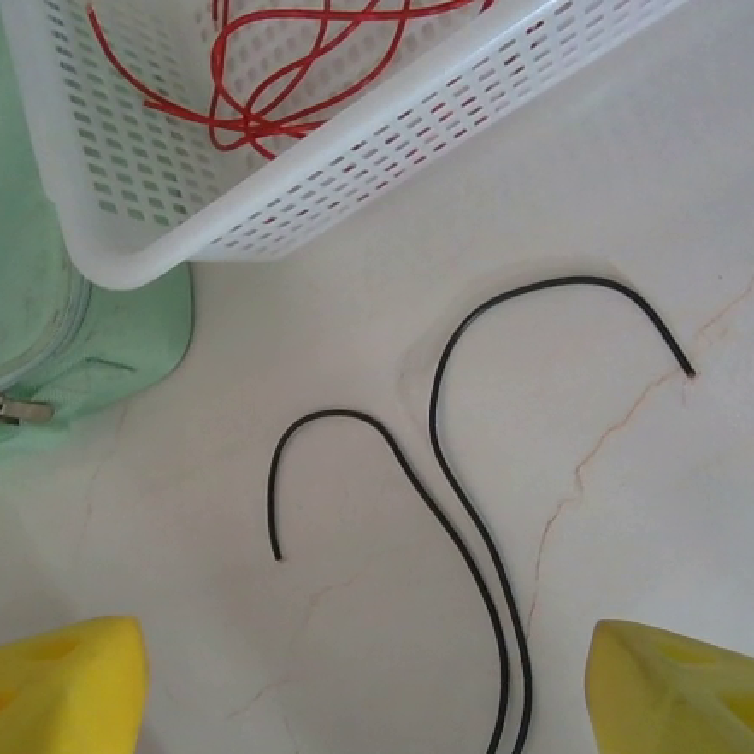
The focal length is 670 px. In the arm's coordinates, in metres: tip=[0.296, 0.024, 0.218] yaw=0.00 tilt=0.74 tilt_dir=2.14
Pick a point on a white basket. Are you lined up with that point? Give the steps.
White basket: at (139, 183)
Where the gripper would land if it went straight down: (584, 556)
Error right in the picture ≈ -0.184 m
Error up in the picture ≈ 0.171 m
Picture right, in the arm's axes = (cos(yaw), sin(yaw)) = (cos(0.00), sin(0.00)) = (1.000, 0.000)
Picture up, in the arm's axes = (-sin(yaw), cos(yaw)) = (0.000, 1.000)
Move = error right · picture right + error up · picture up = -0.184 · (1.000, 0.000) + 0.171 · (0.000, 1.000) = (-0.184, 0.171) m
Goal = tip + move = (0.296, 0.024) + (-0.184, 0.171) = (0.112, 0.195) m
Distance to move = √((-0.184)² + 0.171²) = 0.251 m
Lined up (within 0.02 m)? 0.251 ≥ 0.02, so no
